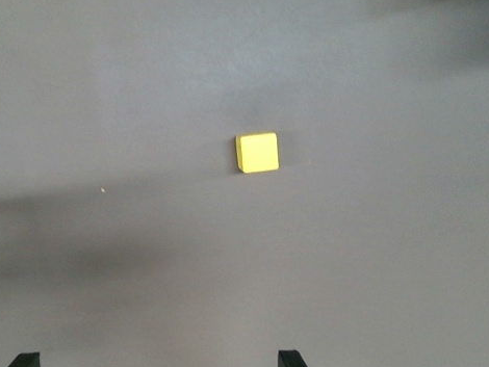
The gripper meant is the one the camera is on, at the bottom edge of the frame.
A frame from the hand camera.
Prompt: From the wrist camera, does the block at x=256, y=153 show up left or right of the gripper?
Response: Looks like right.

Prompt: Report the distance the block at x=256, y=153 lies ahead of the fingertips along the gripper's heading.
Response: 0.399 metres.

